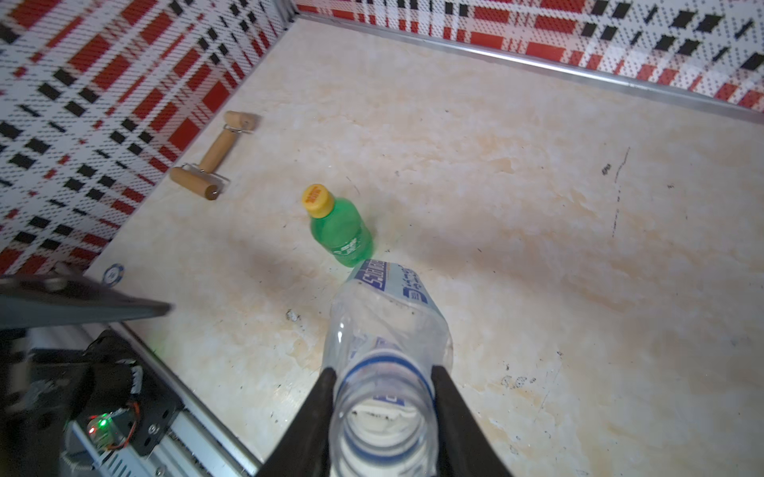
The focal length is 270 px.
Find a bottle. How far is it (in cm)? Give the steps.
Position in the image: (340, 232)
Edges: (313, 236), (357, 211)
Size in the image = sqrt((357 - 313)**2 + (236 - 211)**2) = 51 px
Real size ~ 5.9 cm
Depth = focal length * real size / size in the image = 270 * 5.9 / 51 = 31.2 cm
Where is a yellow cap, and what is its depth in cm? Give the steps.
Position in the image: (316, 197)
Edges: (306, 188), (328, 213)
Size in the image = sqrt((328 - 306)**2 + (213 - 188)**2) = 33 px
Real size ~ 3.3 cm
Depth = focal length * real size / size in the image = 270 * 3.3 / 33 = 27.0 cm
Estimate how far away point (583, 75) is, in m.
0.477
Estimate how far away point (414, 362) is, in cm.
8.5
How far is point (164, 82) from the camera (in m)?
0.559
